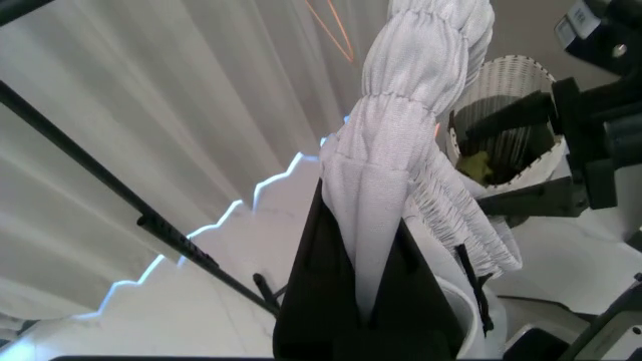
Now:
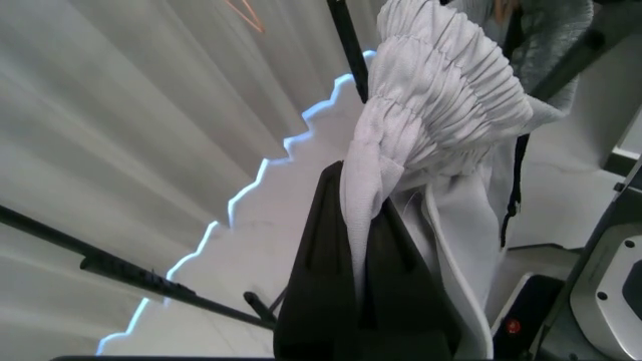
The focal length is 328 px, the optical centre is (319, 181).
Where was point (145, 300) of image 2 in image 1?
[161, 256]
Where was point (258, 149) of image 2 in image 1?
[297, 144]
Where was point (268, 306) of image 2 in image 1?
[273, 291]
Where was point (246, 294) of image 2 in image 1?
[255, 275]
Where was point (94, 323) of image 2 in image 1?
[113, 266]
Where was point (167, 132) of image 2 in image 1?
[219, 110]
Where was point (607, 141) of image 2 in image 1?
[636, 219]
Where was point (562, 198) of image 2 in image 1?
[578, 260]
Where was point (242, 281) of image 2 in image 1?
[253, 261]
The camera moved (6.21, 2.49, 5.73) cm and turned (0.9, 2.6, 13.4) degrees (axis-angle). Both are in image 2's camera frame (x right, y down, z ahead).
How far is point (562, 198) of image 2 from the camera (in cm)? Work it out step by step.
Match in image 1: (578, 260)
Lens distortion: small
With the camera's turn undone = (578, 260) rotated by (-0.9, -2.6, -13.4) degrees = (567, 204)
Shift in y = 204 - 198 = 6 px, too small to triangulate
Estimated depth ≈ 103.4 cm
